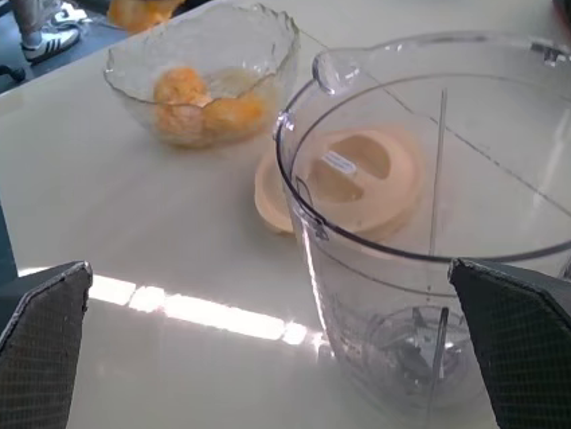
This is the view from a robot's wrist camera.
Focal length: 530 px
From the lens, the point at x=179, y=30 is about 21.2 inches away.
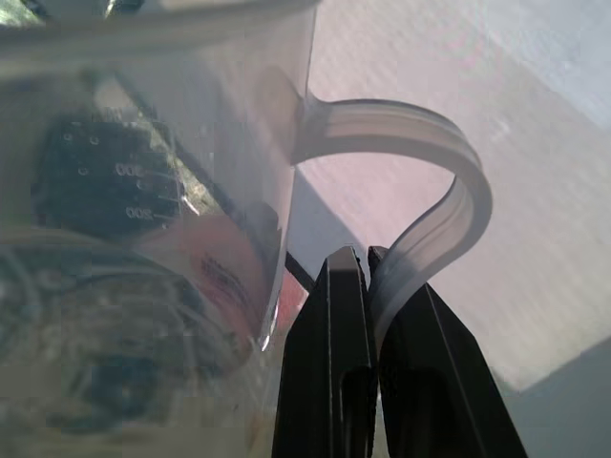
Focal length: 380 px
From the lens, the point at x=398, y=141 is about 2.6 inches away.
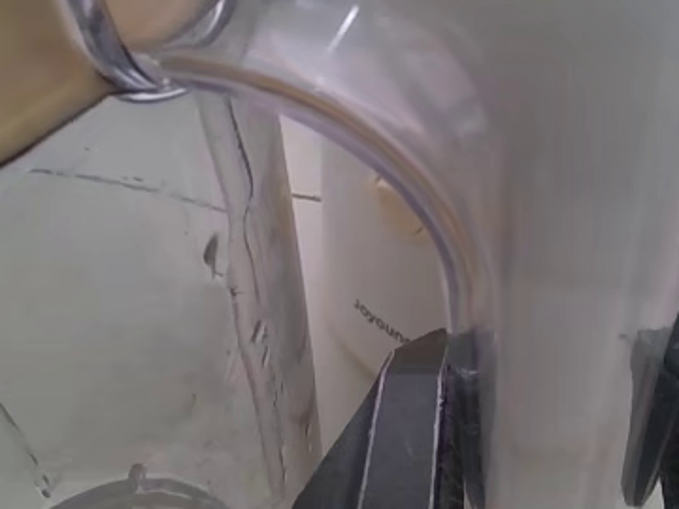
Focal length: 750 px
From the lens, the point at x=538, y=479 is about 3.1 inches away.
